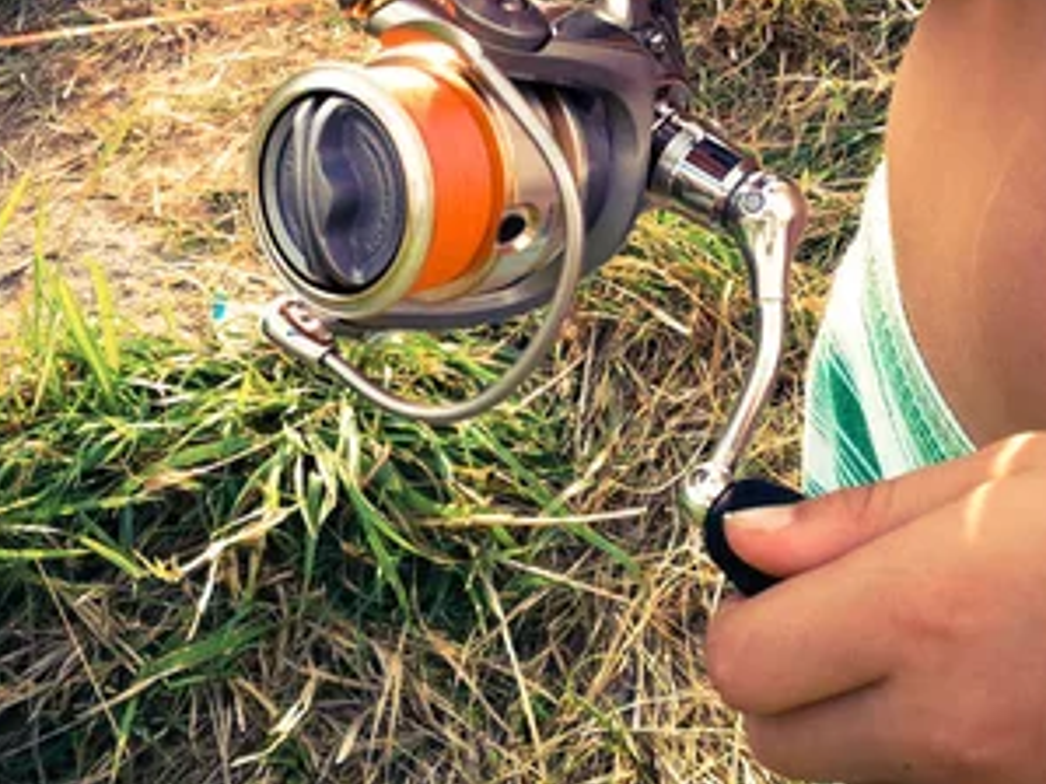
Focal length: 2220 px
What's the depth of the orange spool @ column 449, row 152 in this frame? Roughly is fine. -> 38 centimetres.
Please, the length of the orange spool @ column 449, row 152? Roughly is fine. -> 4 centimetres.
